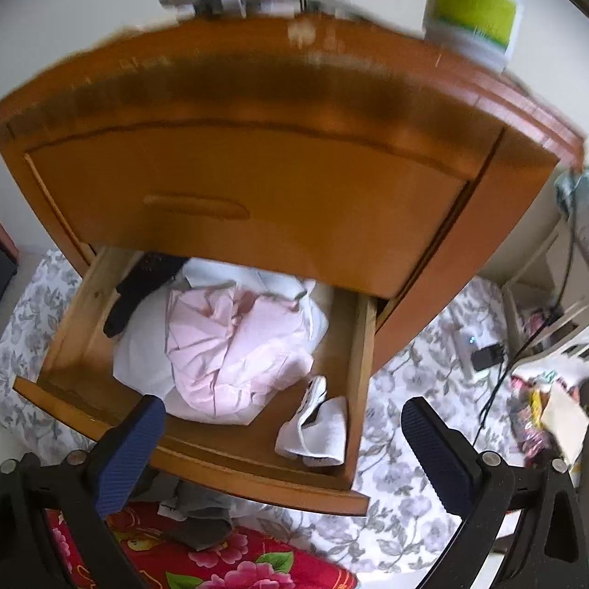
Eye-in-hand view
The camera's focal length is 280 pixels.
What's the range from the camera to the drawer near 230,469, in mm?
201 mm.

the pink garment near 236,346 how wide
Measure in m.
0.146 m.

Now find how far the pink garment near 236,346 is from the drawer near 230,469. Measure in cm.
11.5 cm.

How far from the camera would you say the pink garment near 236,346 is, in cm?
26.8 cm.

